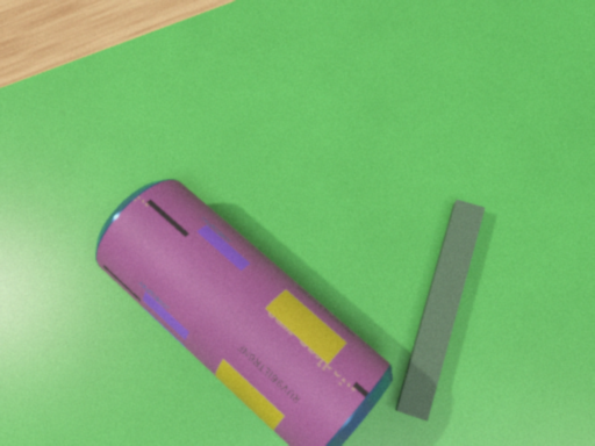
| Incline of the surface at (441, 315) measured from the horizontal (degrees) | 0 |
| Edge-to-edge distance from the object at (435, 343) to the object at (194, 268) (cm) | 0.9 |
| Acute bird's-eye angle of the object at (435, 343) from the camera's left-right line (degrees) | 72 |
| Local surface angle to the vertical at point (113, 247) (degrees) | 57 |
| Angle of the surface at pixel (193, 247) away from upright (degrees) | 73 |
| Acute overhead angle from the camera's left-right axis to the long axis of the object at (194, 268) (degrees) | 41 |
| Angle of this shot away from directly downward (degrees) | 15 |
